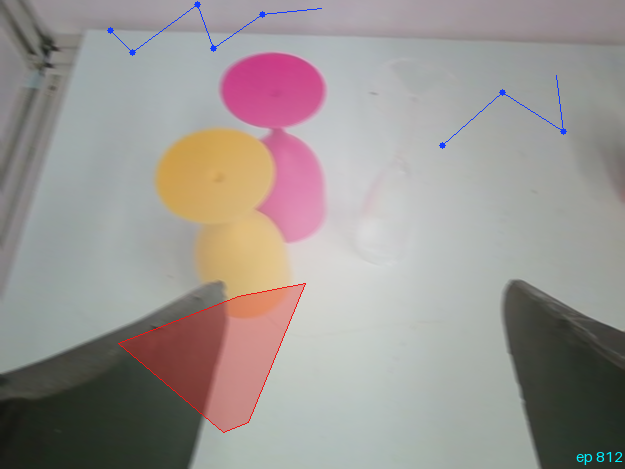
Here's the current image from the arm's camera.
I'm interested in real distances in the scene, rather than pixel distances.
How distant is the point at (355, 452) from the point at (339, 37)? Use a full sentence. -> The distance separating the point at (339, 37) and the point at (355, 452) is roughly 494 mm.
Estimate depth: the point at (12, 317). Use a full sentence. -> The point at (12, 317) sits 448 mm from the camera.
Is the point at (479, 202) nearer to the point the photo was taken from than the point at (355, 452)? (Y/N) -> N
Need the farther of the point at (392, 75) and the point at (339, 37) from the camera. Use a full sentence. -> Between the point at (392, 75) and the point at (339, 37), the one lying at greater depth is the point at (339, 37).
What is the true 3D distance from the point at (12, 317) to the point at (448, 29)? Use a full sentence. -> A string stretched from the point at (12, 317) to the point at (448, 29) would measure 581 mm.
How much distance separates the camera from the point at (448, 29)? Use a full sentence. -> Relative to the camera, the point at (448, 29) sits at a depth of 616 mm.
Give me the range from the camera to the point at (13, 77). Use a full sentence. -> The point at (13, 77) has a depth from the camera of 621 mm.
